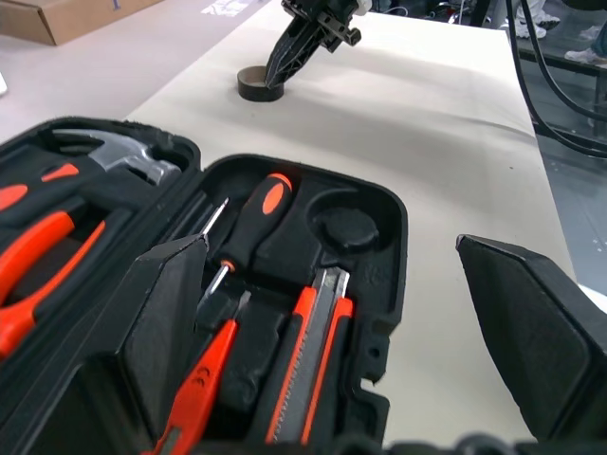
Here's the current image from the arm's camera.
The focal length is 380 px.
### Tell me the distance from the camera to the slim orange screwdriver at 200,382. [mm] Format: JSON
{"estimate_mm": 160}

### is the surface at 359,127 more distant from the lens than the surface at 295,214
Format: JSON
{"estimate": true}

### How much farther from the camera is the surface at 521,233 than the surface at 135,300, in mm? Format: JSON
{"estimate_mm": 203}

